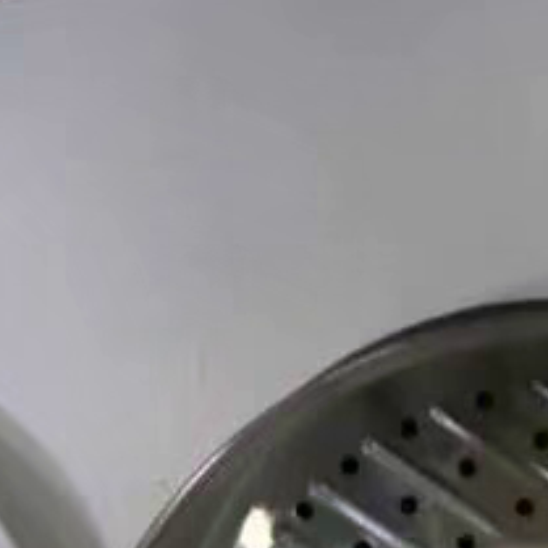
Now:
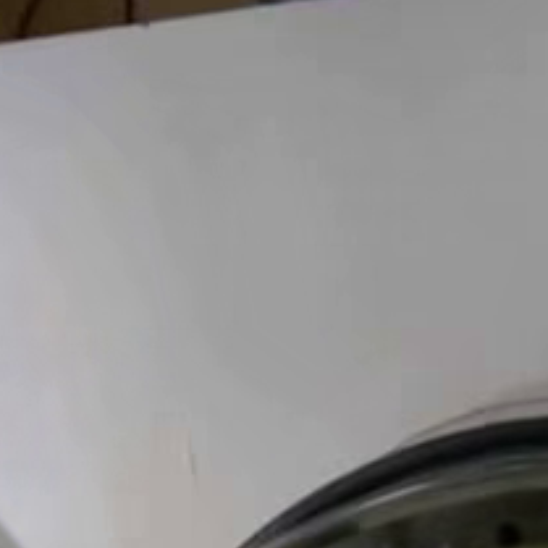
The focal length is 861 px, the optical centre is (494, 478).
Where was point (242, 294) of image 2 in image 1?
[235, 213]
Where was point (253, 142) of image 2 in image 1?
[238, 73]
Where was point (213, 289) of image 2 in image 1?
[208, 209]
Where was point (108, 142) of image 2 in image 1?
[105, 74]
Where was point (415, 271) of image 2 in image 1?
[389, 189]
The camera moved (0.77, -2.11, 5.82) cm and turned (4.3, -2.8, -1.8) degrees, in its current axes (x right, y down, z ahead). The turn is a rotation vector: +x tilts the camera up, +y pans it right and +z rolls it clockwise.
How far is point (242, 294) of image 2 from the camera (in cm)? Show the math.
In image 1: (235, 213)
Lens distortion: small
With the camera's turn undone = (235, 213) rotated by (-4.3, 2.8, 1.8) degrees = (292, 278)
Shift in x = 292 - 242 = 50 px
Pixels from centre = 292 - 494 = -202 px
Depth = (focal length × move right - pixels from centre × move ahead) / shift = (861 × 0.77 - (-202) × 5.82) / 50 = (662.97 - (-1175.64)) / 50 = 1838.61 / 50 = 36.8 cm
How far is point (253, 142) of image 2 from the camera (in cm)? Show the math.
In image 1: (238, 73)
Lens distortion: small
With the camera's turn undone = (238, 73) rotated by (-4.3, 2.8, 1.8) degrees = (302, 147)
Shift in x = 302 - 253 = 49 px
Pixels from centre = 302 - 494 = -192 px
Depth = (focal length × move right - pixels from centre × move ahead) / shift = (861 × 0.77 - (-192) × 5.82) / 49 = (662.97 - (-1117.44)) / 49 = 1780.41 / 49 = 36.3 cm
